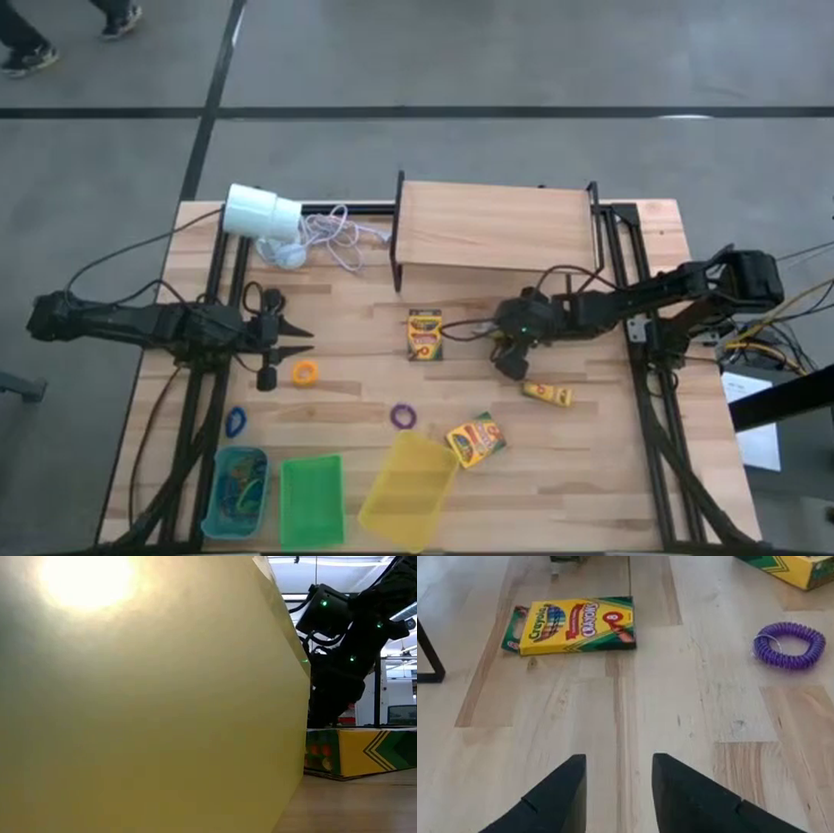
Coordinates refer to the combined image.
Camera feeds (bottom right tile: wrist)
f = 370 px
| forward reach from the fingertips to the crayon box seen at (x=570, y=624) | 0.229 meters. |
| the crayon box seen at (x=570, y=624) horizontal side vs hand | Left. |
